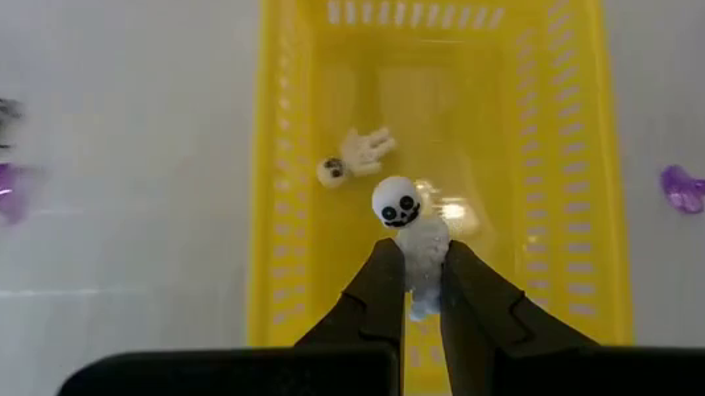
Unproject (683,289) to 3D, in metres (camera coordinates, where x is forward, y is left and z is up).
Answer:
(0.180, -0.147, -0.041)

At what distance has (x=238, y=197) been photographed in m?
0.183

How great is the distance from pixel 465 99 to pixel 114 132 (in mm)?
151

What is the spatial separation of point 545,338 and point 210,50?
181 mm

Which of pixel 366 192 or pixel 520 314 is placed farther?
pixel 366 192

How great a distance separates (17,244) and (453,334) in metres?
0.184

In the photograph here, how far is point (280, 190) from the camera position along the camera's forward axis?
13.8cm

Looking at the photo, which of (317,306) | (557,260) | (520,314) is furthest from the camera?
(317,306)

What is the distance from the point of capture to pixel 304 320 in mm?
157

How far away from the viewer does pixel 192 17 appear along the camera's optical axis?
0.633 ft

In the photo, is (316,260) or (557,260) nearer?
(557,260)

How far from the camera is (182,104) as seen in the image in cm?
18.8

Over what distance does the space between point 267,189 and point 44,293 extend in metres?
0.116

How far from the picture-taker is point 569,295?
0.144 meters

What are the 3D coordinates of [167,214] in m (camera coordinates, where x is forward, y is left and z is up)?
(0.182, 0.076, -0.007)

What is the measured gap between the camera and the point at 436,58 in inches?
7.34

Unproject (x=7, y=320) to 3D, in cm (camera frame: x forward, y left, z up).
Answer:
(17.7, 13.4, -4.8)

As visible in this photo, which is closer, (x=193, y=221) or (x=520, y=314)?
(x=520, y=314)

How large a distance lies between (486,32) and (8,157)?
8.19 inches

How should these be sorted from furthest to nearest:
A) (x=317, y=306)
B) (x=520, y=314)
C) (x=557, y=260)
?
(x=317, y=306), (x=557, y=260), (x=520, y=314)

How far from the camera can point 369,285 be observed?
3.12 inches

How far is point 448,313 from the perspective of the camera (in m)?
0.081

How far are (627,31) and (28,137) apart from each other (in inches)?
10.77
